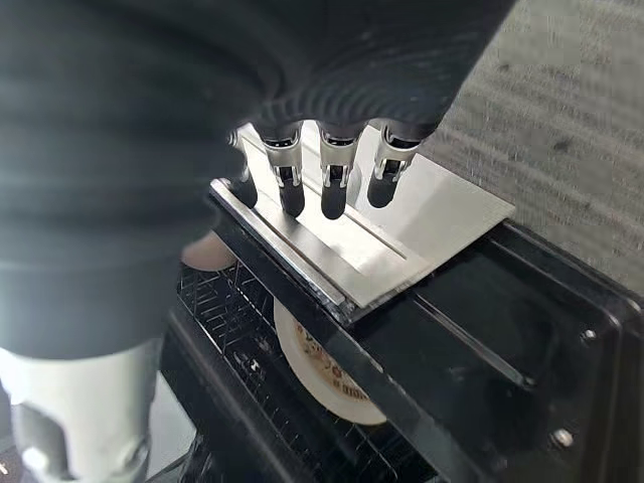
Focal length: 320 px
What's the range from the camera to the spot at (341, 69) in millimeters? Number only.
67
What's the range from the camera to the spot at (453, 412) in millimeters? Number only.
140
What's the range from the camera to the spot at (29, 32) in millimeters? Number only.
39
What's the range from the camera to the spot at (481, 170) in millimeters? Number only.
597
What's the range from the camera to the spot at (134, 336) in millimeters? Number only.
61
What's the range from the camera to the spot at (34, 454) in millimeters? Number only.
67
